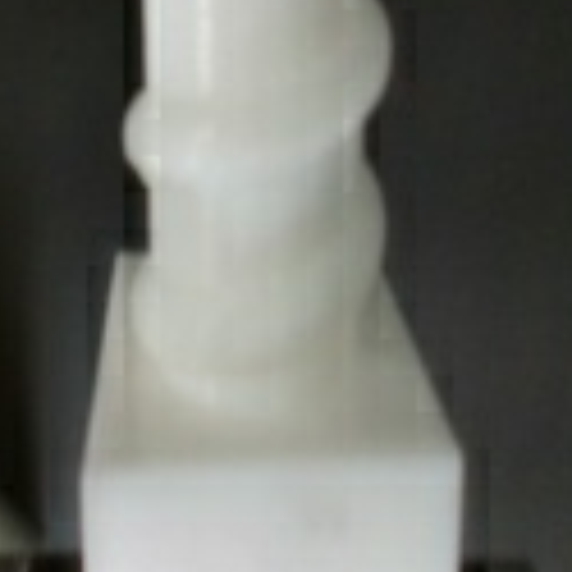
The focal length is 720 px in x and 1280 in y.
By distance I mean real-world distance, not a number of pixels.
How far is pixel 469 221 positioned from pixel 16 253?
0.261ft

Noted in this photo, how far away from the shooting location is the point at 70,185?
121mm

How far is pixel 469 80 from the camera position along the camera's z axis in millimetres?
128

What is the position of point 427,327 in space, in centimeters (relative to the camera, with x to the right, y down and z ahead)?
(2.5, 0.4, 13.5)

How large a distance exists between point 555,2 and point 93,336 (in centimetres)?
8.6

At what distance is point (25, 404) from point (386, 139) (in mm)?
69

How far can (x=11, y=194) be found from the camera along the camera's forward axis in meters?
0.120

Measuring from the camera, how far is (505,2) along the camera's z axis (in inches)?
4.96

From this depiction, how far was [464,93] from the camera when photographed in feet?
0.420

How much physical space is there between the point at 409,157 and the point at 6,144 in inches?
2.73

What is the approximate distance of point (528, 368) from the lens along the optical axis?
139 mm

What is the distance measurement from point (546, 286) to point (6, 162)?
0.096 m

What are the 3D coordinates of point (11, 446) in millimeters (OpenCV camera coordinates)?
(-50, 16, 128)

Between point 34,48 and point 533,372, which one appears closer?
point 34,48

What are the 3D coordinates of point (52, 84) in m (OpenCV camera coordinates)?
(-0.039, -0.019, 0.117)

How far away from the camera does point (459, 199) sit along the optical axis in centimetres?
13.1

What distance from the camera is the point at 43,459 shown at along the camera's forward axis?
0.423 feet

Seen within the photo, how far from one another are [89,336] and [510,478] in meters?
0.080

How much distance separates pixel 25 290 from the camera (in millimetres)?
123
